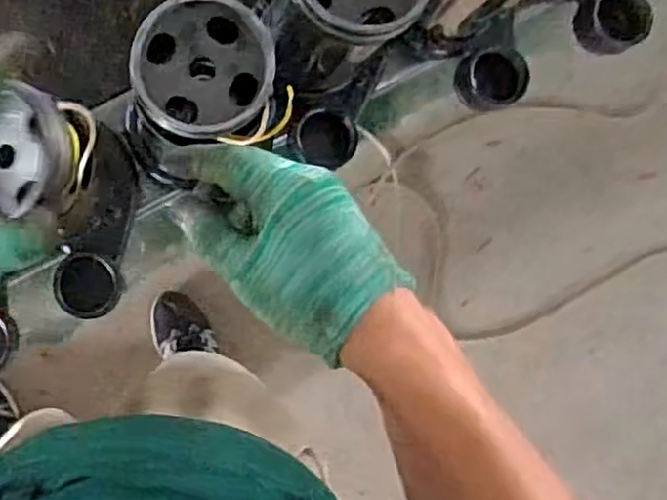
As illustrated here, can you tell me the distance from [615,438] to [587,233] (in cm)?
41.4

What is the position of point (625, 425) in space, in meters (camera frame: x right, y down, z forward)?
(0.546, 0.328, 1.596)

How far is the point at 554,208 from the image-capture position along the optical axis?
147.0 cm

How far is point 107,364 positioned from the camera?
1436 millimetres

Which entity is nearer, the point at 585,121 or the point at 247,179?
the point at 247,179

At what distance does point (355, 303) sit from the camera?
1.200 feet

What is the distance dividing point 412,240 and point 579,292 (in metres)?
0.33

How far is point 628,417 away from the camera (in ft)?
5.22

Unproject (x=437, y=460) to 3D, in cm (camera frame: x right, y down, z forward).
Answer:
(4.7, 10.1, 38.8)

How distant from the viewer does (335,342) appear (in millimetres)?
367

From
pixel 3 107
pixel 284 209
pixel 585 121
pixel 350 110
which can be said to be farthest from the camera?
pixel 585 121

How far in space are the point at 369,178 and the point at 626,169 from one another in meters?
0.46

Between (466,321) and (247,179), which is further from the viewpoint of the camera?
(466,321)

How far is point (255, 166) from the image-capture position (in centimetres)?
37.6

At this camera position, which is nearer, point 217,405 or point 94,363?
point 217,405

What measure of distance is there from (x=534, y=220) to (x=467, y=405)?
3.758ft

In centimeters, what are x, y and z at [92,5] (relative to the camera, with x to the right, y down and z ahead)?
(-21.8, -22.3, 61.2)

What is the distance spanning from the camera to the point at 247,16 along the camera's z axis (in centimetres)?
43.7

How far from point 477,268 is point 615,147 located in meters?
0.33

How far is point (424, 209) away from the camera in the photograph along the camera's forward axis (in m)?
1.48

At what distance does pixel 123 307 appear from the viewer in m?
1.43

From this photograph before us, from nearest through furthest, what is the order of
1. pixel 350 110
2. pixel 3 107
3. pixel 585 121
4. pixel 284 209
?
pixel 284 209 → pixel 3 107 → pixel 350 110 → pixel 585 121

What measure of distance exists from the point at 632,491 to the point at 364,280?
1432 mm
